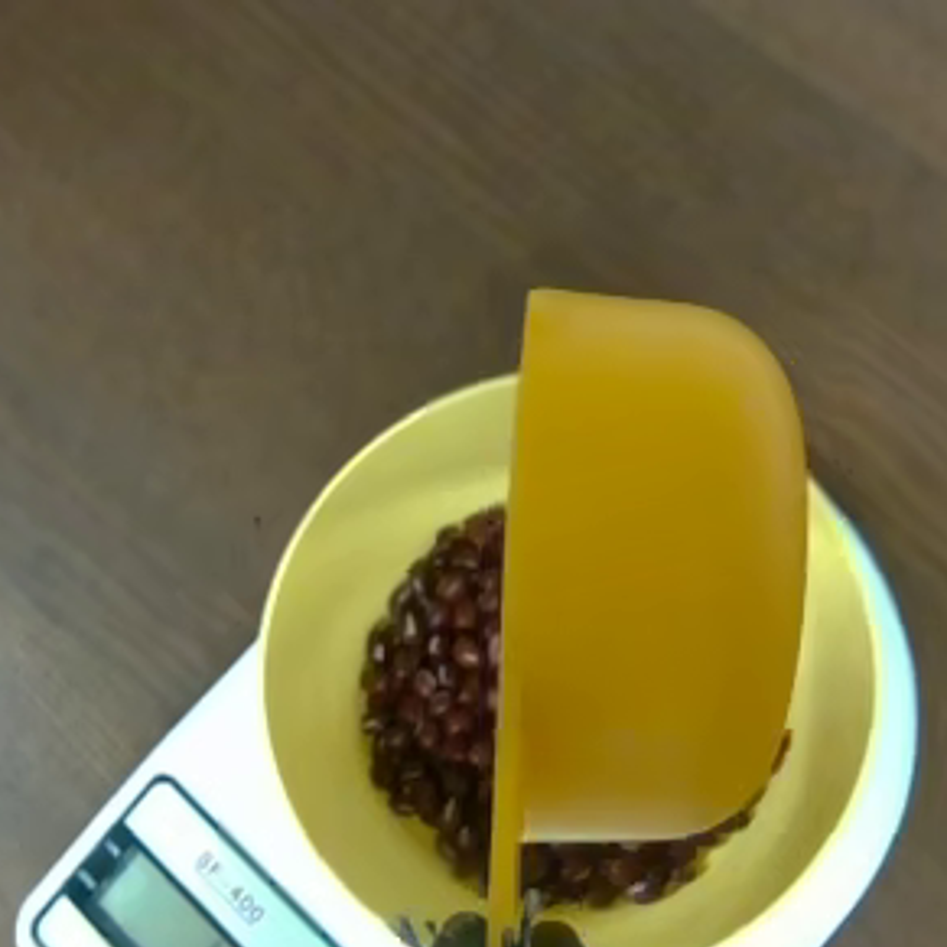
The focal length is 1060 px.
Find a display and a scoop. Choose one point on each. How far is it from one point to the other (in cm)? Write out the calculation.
Display: at (151, 909), depth ≈ 26.4 cm
Scoop: at (655, 470), depth ≈ 10.8 cm
Offset across the image ≈ 14.1 cm
Depth offset = 26.4 − 10.8 = 15.6 cm
Distance = √(offset across the image² + depth offset²) = √(14.1² + 15.6²) = 21.0 cm
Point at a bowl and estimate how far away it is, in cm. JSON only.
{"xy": [424, 476], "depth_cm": 23.1}
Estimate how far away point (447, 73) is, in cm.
34.0
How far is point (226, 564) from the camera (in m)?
0.305
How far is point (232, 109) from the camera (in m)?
0.345
